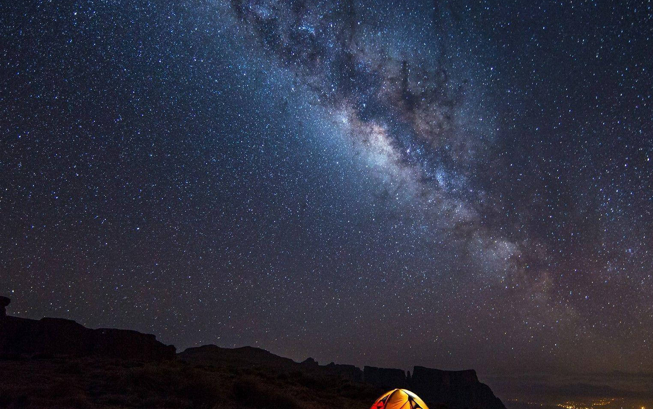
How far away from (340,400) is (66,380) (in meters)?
14.1

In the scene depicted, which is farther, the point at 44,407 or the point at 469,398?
the point at 469,398

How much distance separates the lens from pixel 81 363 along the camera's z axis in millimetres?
21791

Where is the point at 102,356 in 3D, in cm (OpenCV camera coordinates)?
(-1775, 1221, 3291)

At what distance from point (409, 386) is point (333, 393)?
5553 cm

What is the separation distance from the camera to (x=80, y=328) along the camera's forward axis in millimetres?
36278

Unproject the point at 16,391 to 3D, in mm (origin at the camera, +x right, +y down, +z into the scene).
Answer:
(-8439, 5141, 11380)

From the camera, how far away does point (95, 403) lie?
1219 cm

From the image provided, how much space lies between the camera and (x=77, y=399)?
1114 cm

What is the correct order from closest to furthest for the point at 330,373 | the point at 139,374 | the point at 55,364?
the point at 139,374 → the point at 55,364 → the point at 330,373

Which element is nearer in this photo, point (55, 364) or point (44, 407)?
point (44, 407)

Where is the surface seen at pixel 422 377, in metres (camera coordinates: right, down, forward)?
(18.69, 33.50, 75.70)

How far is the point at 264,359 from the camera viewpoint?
74.4 meters

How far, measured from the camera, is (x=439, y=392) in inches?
2897

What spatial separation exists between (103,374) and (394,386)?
216ft

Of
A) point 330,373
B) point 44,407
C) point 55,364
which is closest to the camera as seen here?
point 44,407

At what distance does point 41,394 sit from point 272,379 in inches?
717

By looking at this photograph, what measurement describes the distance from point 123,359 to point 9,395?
18324mm

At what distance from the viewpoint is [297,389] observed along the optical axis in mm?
23562

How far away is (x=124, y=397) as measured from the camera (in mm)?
13181

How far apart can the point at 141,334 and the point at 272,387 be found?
2595 cm

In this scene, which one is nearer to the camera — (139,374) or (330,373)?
(139,374)

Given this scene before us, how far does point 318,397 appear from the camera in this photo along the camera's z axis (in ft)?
75.1
